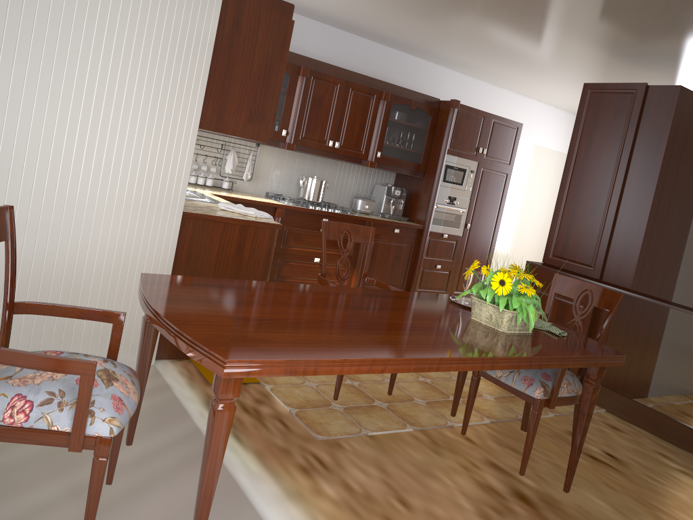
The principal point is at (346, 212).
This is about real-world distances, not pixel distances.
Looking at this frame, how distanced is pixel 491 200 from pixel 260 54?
3.60 meters

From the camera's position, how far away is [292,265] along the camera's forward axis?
16.5 feet

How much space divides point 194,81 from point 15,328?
1.38m

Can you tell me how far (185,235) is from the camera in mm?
3187

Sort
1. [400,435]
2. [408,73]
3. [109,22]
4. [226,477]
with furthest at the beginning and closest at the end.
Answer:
[408,73] → [400,435] → [109,22] → [226,477]

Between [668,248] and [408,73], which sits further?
[408,73]

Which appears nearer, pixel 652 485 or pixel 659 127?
pixel 652 485

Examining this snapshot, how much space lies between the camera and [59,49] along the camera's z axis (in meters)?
2.25

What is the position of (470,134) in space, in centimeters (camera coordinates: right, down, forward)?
(121, -76, 586)

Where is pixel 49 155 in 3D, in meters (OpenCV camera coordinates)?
(-1.15, -0.22, 2.31)

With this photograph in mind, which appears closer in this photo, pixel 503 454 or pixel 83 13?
pixel 83 13

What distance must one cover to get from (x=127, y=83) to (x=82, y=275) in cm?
85

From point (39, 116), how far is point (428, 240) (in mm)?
4132

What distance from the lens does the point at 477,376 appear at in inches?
99.9

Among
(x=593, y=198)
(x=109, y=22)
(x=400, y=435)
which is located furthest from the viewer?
(x=593, y=198)

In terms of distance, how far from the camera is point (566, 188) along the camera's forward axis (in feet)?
14.9

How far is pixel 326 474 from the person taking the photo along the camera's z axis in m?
2.41

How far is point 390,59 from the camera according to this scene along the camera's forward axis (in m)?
5.90

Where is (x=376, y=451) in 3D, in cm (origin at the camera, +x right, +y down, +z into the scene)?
(14, 108, 270)

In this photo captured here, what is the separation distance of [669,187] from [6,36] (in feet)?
13.0

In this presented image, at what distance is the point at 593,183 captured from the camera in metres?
4.35

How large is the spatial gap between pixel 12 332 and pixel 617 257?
367cm

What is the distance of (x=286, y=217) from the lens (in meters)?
4.92
